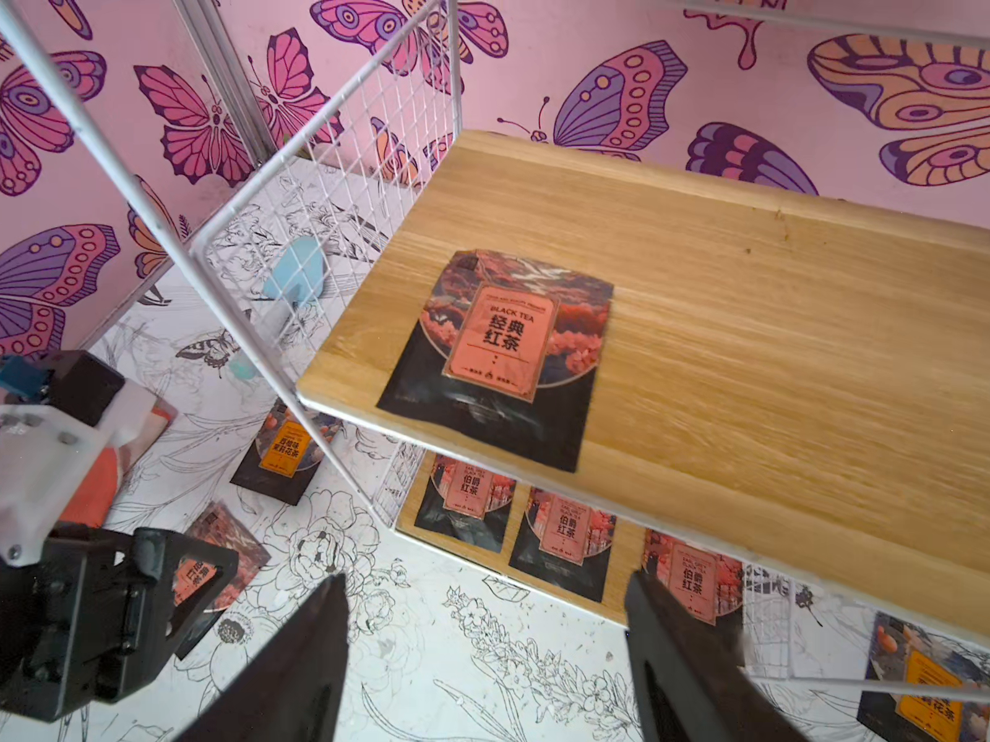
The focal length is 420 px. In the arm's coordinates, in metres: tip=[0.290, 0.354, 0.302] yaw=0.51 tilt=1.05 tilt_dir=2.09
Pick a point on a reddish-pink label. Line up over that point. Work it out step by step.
Reddish-pink label: at (503, 352)
Going straight down, the gripper lands at: (492, 644)
Error right in the image ≈ 0.006 m
Error up in the image ≈ 0.090 m
Image right, in the arm's axes = (cos(yaw), sin(yaw)) = (cos(0.51), sin(0.51)) = (0.873, 0.488)
Image up, in the arm's axes = (-sin(yaw), cos(yaw)) = (-0.488, 0.873)
Move = error right × image right + error up × image up = 0.006 × (0.873, 0.488) + 0.090 × (-0.488, 0.873) = (-0.039, 0.081) m
New position = tip + move = (0.290, 0.354) + (-0.039, 0.081) = (0.251, 0.435) m
Distance to move = √((-0.039)² + 0.081²) = 0.090 m
Lined up before moving (within 0.02 m)? 0.090 ≥ 0.02, so no
